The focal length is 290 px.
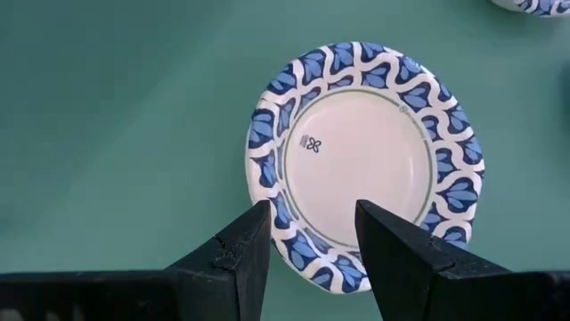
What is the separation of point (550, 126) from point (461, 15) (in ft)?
0.539

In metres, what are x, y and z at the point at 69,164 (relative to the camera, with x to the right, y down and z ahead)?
(-0.159, 0.001, 0.207)

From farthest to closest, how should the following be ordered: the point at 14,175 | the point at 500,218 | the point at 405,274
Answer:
the point at 500,218 → the point at 14,175 → the point at 405,274

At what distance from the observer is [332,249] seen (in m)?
0.213

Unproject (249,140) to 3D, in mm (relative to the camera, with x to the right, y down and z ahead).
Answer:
(-25, -15, 193)

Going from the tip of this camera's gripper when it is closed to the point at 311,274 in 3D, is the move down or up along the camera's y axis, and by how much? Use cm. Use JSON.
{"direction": "down", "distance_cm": 5.1}

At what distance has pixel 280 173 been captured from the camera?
0.697 feet

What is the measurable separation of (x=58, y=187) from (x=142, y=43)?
0.127 m

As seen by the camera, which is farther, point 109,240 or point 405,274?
point 109,240

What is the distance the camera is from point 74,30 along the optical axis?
0.221m

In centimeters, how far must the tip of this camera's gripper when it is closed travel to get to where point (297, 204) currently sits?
12.1

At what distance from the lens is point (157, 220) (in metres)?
0.216

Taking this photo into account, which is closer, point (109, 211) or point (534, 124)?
point (109, 211)

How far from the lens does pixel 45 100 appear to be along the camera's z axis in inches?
8.26

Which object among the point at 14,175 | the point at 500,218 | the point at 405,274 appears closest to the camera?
the point at 405,274

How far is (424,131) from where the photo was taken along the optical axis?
23.7 cm

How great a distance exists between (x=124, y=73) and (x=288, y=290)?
0.217 meters

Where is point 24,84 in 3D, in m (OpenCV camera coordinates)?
(-0.192, -0.058, 0.208)

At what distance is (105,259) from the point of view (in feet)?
0.663

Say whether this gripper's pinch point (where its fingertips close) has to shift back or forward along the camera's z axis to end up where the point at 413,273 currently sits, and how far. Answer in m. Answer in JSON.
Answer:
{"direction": "back", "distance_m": 0.043}

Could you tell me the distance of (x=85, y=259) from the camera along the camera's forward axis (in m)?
0.199

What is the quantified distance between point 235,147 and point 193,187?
0.152 feet

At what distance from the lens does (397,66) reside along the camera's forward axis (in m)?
0.228

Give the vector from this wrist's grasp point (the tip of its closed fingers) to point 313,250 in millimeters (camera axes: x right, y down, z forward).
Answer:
(7, 38, 81)

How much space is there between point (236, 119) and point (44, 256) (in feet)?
0.540

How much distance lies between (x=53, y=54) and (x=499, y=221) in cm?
42.4

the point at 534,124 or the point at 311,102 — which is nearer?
the point at 311,102
